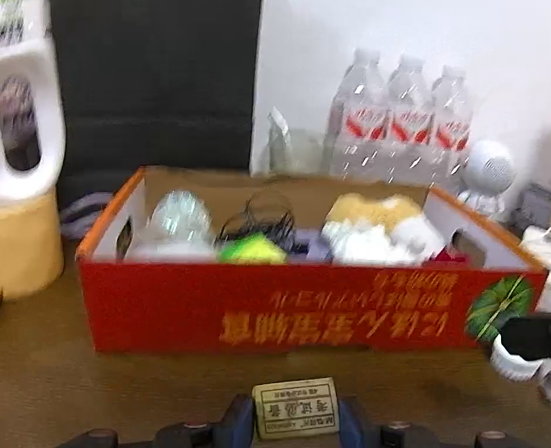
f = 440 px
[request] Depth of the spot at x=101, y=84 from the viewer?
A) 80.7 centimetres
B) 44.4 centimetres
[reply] B)
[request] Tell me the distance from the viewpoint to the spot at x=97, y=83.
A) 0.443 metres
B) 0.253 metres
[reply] A)
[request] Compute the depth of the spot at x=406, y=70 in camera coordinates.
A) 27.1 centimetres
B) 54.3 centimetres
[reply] B)
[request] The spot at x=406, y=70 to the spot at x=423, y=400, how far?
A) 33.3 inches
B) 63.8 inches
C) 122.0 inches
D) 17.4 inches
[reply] D)
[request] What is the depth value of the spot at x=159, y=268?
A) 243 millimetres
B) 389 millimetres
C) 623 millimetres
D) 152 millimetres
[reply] A)
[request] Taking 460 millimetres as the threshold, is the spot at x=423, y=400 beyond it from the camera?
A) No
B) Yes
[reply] A)
